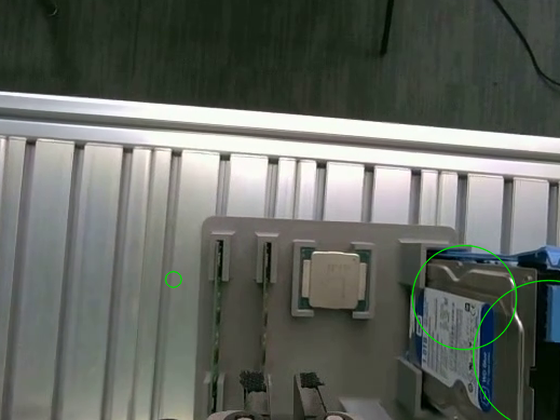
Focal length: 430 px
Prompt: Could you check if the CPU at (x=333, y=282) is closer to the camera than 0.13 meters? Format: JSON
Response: {"estimate": false}

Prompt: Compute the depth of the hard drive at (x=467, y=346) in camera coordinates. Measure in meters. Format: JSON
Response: {"estimate_m": 0.251}

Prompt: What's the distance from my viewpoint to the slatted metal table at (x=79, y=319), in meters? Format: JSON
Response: {"estimate_m": 0.328}

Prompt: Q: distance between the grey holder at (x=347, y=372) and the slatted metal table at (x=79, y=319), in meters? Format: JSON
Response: {"estimate_m": 0.219}

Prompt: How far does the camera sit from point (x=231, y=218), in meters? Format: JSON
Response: {"estimate_m": 0.339}

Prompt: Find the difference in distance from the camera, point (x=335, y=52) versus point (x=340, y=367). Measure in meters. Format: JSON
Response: {"estimate_m": 0.925}

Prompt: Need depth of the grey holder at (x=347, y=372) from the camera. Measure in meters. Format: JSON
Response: {"estimate_m": 0.337}

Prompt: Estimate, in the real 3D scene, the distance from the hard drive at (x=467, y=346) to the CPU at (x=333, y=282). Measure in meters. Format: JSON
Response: {"estimate_m": 0.106}

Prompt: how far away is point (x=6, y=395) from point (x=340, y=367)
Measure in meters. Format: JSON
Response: {"estimate_m": 0.267}

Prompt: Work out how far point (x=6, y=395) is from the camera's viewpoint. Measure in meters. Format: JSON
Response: {"estimate_m": 0.319}

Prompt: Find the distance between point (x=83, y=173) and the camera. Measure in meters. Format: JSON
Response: {"estimate_m": 0.338}

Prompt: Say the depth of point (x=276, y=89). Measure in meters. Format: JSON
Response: {"estimate_m": 1.233}

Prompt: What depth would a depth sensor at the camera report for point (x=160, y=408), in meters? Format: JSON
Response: {"estimate_m": 0.327}

